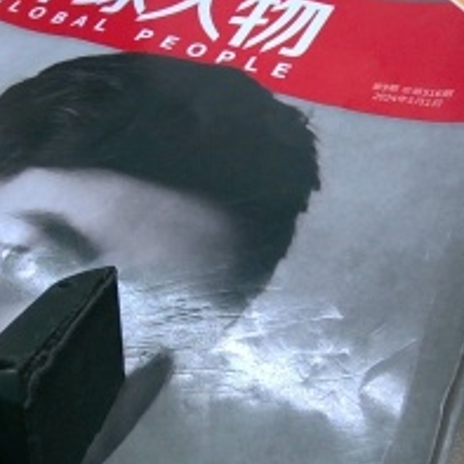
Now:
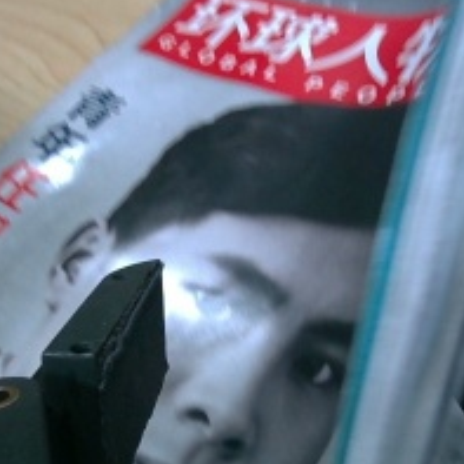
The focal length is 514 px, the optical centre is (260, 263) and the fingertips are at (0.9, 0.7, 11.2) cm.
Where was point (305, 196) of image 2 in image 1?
[124, 150]
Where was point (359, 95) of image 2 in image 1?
[188, 45]
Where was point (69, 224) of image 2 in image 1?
out of view
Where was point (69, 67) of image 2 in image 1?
out of view
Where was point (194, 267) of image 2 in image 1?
[1, 226]
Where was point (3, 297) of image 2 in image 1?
out of view
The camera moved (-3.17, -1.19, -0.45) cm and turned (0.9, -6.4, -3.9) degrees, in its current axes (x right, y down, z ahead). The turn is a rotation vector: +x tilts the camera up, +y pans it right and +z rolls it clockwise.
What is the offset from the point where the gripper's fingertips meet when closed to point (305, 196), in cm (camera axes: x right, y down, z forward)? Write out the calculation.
Match in image 1: (124, 150)
Lens distortion: small
With the camera's turn undone = (124, 150) rotated by (-0.9, 6.4, 3.9) degrees = (192, 154)
Disparity in x = 192 - 305 = -113 px
Pixels from centre = 192 - 260 = -68 px
Depth = (focal length * move right - pixels from centre * move ahead) / disparity = (514 * (-3.17) - (-68) * (-0.45)) / (-113) = (-1629.38 - 30.6) / (-113) = -1659.98 / (-113) = 14.7 cm
Right of the camera = (x - centre x) * depth / focal length = (305 - 260) * 14.7 / 514 = 1.3 cm
Down from the camera = (y - centre y) * depth / focal length = (196 - 263) * 14.7 / 514 = -1.9 cm
From the fingertips = (right, down, depth) - fingertips = (1.3, -1.9, 14.7) - (0.9, 0.7, 11.2) = (0.4, -2.6, 3.5) cm
Would the fingertips close on that exact spot? no
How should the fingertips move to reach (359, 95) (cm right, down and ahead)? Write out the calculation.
Match in image 1: (188, 45)
Lens distortion: small
With the camera's turn undone = (188, 45) rotated by (-0.9, 6.4, 3.9) degrees = (261, 54)
Disparity in x = 261 - 359 = -98 px
Pixels from centre = 261 - 260 = 1 px
Depth = (focal length * move right - pixels from centre * move ahead) / disparity = (514 * (-3.17) - 1 * (-0.45)) / (-98) = (-1629.38 - (-0.45)) / (-98) = -1628.93 / (-98) = 16.6 cm
Right of the camera = (x - centre x) * depth / focal length = (359 - 260) * 16.6 / 514 = 3.2 cm
Down from the camera = (y - centre y) * depth / focal length = (95 - 263) * 16.6 / 514 = -5.4 cm
From the fingertips = (right, down, depth) - fingertips = (3.2, -5.4, 16.6) - (0.9, 0.7, 11.2) = (2.3, -6.1, 5.4) cm
Would the fingertips close on that exact spot? no
